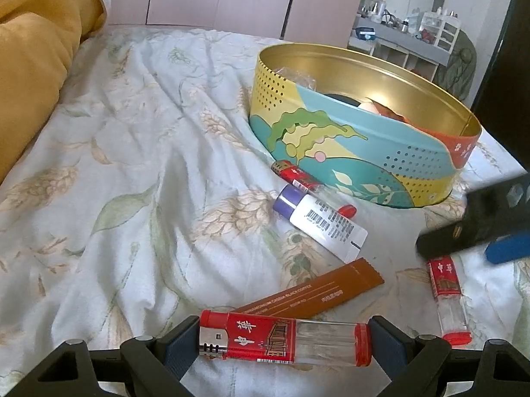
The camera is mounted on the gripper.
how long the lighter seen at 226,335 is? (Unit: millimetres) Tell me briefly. 74 mm.
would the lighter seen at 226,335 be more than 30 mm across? no
